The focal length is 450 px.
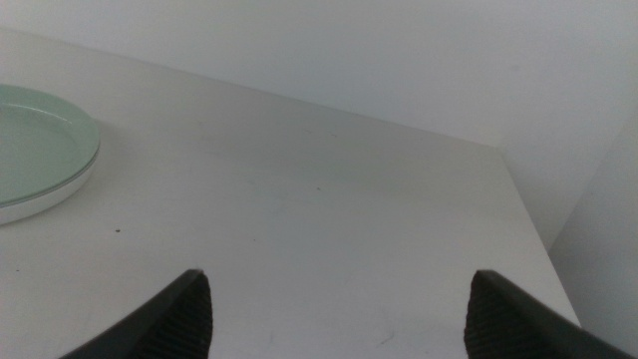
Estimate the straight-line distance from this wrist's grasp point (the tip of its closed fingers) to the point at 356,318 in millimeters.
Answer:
209

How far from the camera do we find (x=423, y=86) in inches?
24.05

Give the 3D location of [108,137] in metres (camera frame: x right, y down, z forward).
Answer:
(-0.206, -0.041, 0.441)

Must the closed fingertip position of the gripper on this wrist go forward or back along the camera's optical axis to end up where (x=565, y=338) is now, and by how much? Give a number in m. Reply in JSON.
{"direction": "back", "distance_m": 0.037}

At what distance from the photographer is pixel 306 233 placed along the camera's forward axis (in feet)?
1.255

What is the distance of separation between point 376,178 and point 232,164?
15.5 cm

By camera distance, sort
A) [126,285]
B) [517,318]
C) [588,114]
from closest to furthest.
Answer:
[517,318], [126,285], [588,114]

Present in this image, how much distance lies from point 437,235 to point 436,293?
79 mm

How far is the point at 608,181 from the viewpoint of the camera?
0.599m

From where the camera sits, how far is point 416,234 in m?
0.419

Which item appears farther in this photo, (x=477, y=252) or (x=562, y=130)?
(x=562, y=130)

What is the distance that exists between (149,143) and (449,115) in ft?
1.297

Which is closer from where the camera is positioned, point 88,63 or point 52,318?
point 52,318

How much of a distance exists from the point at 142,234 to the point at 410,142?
0.365 metres

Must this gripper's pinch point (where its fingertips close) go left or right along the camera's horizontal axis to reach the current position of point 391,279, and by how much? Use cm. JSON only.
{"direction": "right", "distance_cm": 5.0}

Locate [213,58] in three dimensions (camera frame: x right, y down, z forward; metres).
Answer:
(-0.146, -0.167, 0.624)

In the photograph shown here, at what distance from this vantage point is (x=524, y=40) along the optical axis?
0.567m

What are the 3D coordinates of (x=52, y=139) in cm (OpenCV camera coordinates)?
(-24.0, -3.6, 40.7)

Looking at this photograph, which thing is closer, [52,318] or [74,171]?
[52,318]

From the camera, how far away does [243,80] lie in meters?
0.633

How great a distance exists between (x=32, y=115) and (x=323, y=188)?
0.286 meters

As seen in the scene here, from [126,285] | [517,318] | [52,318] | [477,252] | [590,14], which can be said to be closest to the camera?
[517,318]

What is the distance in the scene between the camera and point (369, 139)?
570 millimetres

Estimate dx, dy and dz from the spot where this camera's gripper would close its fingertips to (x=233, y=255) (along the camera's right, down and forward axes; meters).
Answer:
(-0.071, 0.026, 0.222)

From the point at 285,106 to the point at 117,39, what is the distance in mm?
256

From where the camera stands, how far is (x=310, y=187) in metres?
0.445

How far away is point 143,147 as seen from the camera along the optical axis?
0.441 m
